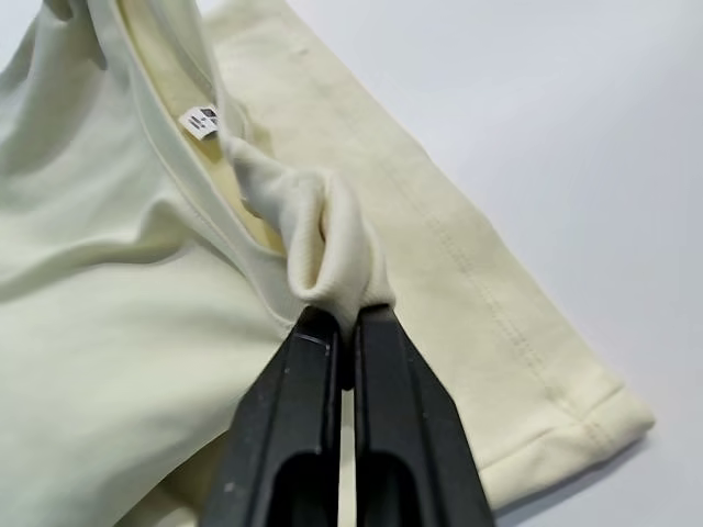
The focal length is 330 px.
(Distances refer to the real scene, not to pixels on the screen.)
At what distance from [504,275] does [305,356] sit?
0.329ft

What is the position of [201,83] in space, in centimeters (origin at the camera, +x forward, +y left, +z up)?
(18.7, 8.4, 11.1)

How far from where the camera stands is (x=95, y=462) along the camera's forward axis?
0.116m

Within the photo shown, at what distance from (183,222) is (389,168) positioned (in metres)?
0.101

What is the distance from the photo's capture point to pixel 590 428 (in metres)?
0.110

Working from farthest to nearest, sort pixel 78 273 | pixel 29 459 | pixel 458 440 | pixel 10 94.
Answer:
pixel 10 94 > pixel 78 273 > pixel 29 459 > pixel 458 440

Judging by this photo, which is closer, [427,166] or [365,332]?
[365,332]

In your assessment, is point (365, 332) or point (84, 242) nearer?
point (365, 332)

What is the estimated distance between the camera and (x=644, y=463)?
0.106 meters

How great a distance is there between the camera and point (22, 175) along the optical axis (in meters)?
0.189

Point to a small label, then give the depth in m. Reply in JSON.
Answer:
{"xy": [199, 121], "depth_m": 0.175}

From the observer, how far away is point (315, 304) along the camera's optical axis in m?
0.076

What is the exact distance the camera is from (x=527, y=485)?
108mm

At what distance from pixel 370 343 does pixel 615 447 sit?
99mm

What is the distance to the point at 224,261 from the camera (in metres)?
0.147

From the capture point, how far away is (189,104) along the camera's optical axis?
0.593 feet

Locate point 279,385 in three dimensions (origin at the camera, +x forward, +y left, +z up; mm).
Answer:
(64, 14, -20)

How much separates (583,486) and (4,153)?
0.325 meters
